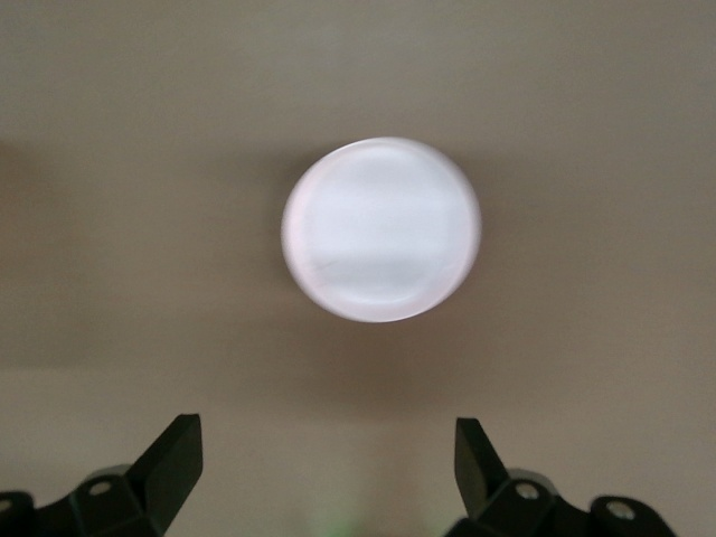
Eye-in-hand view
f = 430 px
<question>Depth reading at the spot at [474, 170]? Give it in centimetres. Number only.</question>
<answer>41.5</answer>
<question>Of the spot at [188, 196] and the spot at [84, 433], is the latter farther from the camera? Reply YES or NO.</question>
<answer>YES</answer>
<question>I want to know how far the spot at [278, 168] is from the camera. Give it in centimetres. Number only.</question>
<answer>41.7</answer>
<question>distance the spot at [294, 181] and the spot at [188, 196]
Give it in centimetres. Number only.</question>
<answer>10.7</answer>
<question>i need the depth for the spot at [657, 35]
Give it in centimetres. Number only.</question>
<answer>37.1</answer>
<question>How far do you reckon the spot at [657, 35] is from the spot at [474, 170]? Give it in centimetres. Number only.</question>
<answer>18.7</answer>
